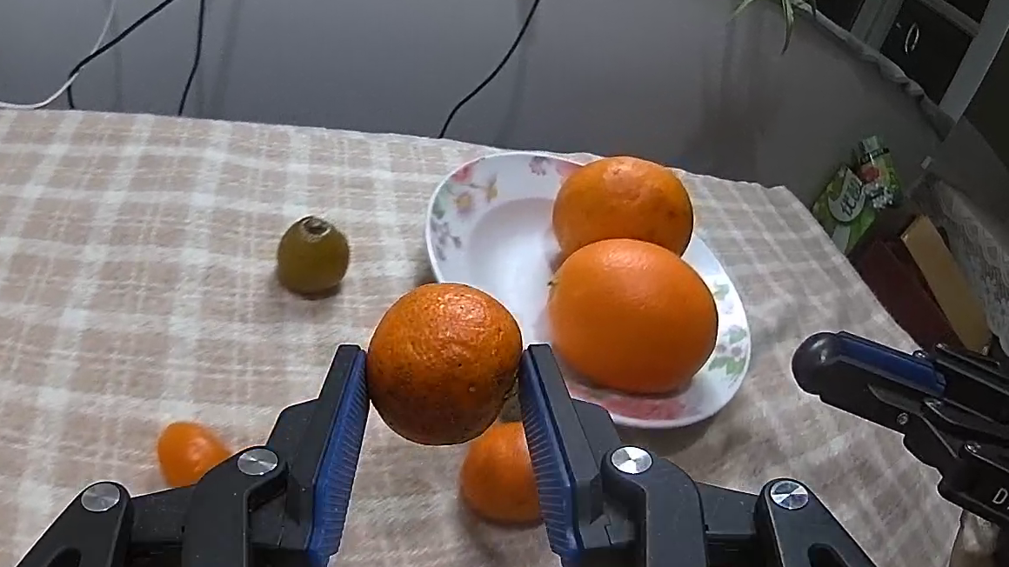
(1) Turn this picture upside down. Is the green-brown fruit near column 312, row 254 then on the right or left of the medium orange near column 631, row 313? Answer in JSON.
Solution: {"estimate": "right"}
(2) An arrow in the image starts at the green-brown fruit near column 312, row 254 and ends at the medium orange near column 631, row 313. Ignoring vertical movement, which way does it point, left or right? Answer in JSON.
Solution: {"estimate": "right"}
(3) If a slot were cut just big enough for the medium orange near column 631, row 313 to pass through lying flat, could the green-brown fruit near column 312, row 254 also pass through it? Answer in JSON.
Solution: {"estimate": "yes"}
